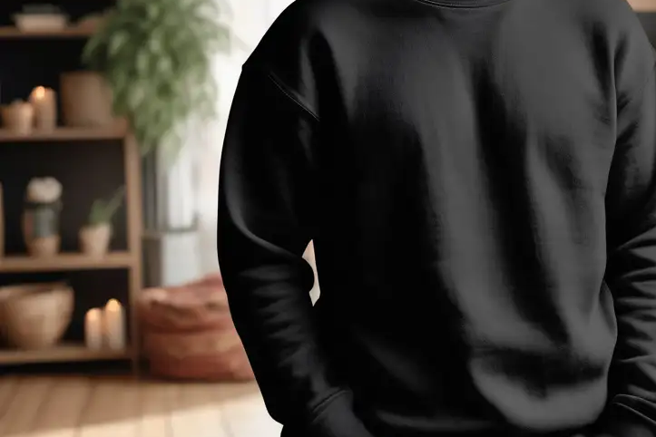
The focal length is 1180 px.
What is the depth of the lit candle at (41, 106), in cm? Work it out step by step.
Edges: (41, 86), (45, 131)
Real span: about 19.4 cm
Span in pixels = sqrt((45 - 41)^2 + (131 - 86)^2) = 45 px
Depth = focal length * real span / span in pixels = 1180 * 19.4 / 45 = 508.7 cm
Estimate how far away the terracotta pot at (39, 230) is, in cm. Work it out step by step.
Edges: (41, 203), (41, 257)
Real span: about 22.9 cm
Span in pixels = 257 - 203 = 54 px
Depth = focal length * real span / span in pixels = 1180 * 22.9 / 54 = 500.4 cm
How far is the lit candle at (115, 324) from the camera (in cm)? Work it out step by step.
Edges: (113, 298), (114, 350)
Real span: about 22.0 cm
Span in pixels = sqrt((114 - 113)^2 + (350 - 298)^2) = 52 px
Depth = focal length * real span / span in pixels = 1180 * 22.0 / 52 = 499.2 cm
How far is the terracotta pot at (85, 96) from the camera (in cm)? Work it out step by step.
Edges: (89, 71), (89, 129)
Real span: about 24.9 cm
Span in pixels = 129 - 71 = 58 px
Depth = focal length * real span / span in pixels = 1180 * 24.9 / 58 = 506.6 cm
